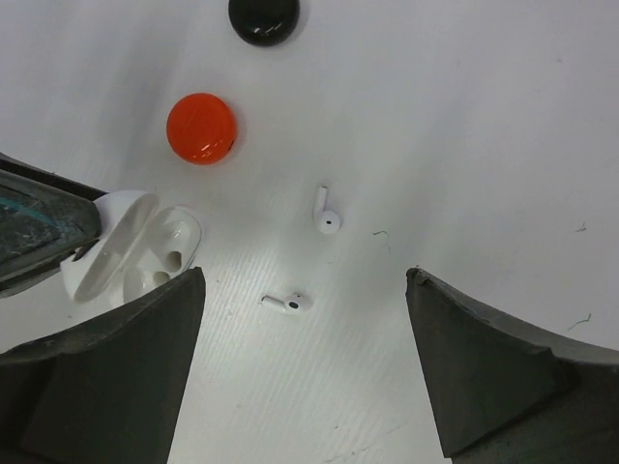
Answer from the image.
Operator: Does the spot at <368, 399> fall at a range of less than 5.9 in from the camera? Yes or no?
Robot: No
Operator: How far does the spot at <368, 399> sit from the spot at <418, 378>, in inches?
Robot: Looks like 1.4 in.
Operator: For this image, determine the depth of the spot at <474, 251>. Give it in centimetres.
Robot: About 24.4 cm.
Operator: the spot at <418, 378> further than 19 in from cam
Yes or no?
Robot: No
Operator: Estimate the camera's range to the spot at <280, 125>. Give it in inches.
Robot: 10.4 in, roughly.
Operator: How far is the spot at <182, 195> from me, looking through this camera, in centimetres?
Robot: Depth: 27.6 cm.
